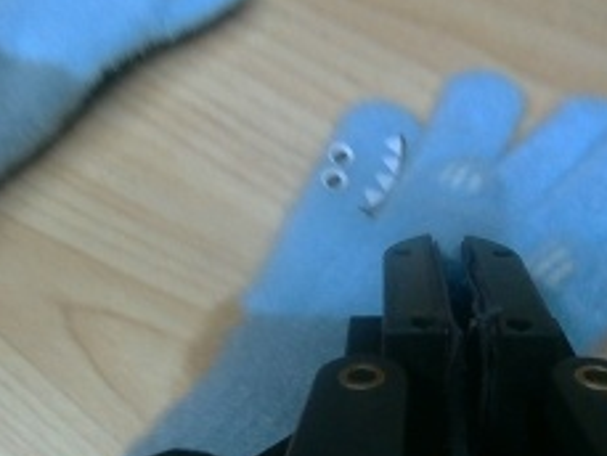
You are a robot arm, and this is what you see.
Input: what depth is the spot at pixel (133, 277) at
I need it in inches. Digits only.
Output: 5.3
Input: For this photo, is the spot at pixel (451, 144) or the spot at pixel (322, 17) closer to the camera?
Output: spot at pixel (451, 144)
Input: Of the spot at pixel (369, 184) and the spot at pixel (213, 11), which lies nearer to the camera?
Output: spot at pixel (369, 184)
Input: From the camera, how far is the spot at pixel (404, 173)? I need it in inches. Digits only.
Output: 4.8
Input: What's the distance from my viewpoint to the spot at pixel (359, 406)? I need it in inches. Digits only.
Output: 2.5
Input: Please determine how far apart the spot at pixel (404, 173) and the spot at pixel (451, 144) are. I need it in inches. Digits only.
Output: 0.5
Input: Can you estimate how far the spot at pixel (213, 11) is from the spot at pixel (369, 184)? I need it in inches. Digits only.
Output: 2.9
